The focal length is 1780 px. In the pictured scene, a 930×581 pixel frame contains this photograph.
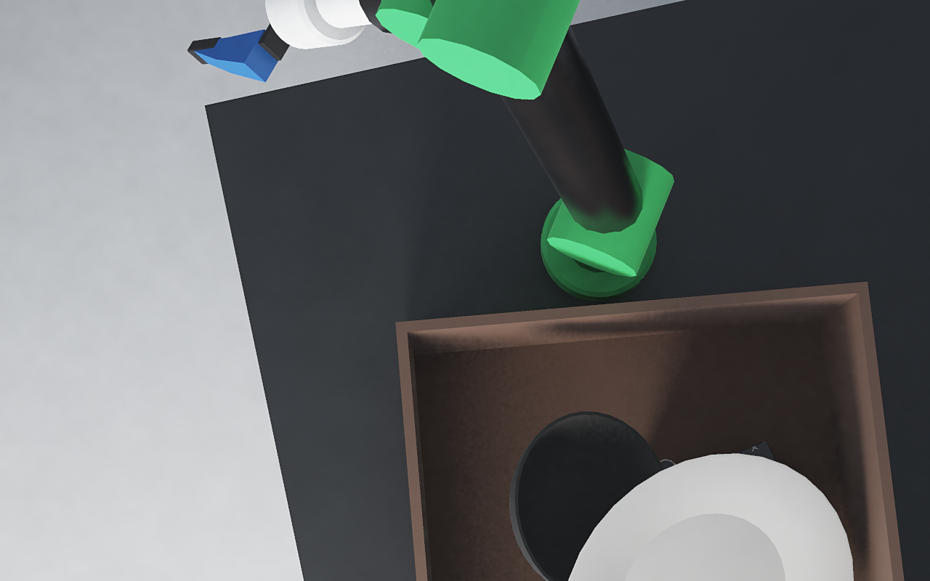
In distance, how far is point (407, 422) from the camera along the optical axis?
1488mm

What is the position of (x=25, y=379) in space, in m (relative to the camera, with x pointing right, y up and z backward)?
(-0.614, -0.124, -2.489)

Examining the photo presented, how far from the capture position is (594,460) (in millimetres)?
1550

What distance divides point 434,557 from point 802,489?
352mm

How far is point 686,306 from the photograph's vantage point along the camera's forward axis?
1502 millimetres

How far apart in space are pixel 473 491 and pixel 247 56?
52.0 centimetres

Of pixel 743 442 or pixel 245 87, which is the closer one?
pixel 743 442

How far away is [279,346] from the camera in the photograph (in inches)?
65.72

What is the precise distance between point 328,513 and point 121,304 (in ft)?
3.114

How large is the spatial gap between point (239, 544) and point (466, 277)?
2.985 feet

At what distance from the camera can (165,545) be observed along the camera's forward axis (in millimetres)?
2453

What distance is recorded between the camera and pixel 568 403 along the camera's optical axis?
5.436 feet

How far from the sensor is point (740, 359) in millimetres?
1663

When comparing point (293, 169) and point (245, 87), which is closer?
point (293, 169)

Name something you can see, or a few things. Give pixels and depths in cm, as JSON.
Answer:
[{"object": "bowl", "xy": [573, 486], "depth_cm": 154.5}]

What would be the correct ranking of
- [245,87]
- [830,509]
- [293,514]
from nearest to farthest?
[830,509]
[293,514]
[245,87]

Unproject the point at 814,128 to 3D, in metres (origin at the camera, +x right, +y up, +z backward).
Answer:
(0.334, 0.155, -1.700)

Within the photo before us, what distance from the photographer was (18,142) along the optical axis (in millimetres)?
2542
